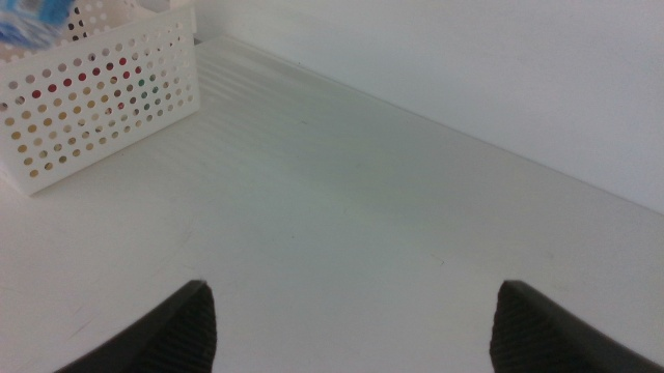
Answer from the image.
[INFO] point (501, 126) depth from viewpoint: 22.8 inches
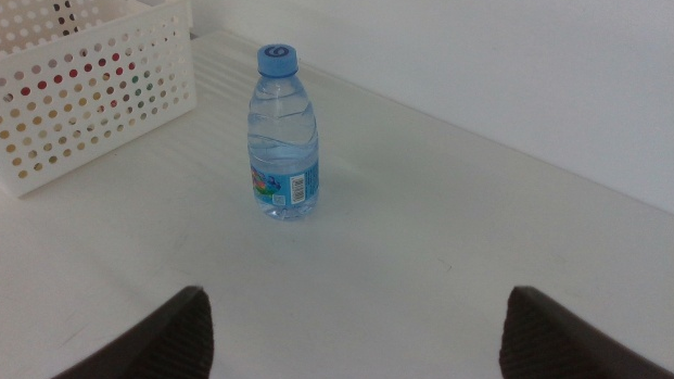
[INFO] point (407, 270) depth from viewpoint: 17.5 inches
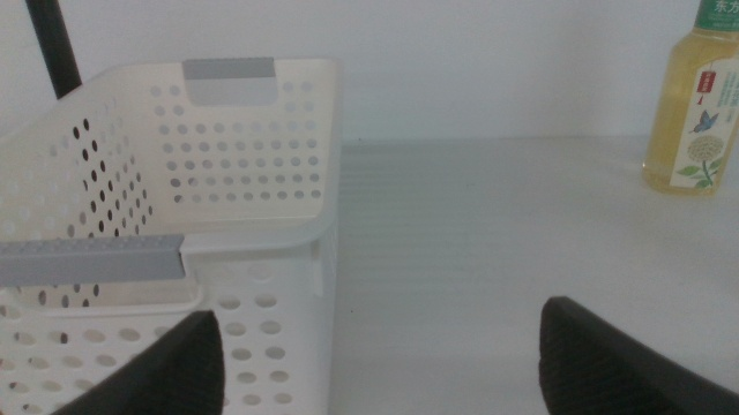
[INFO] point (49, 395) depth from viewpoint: 10.0 inches
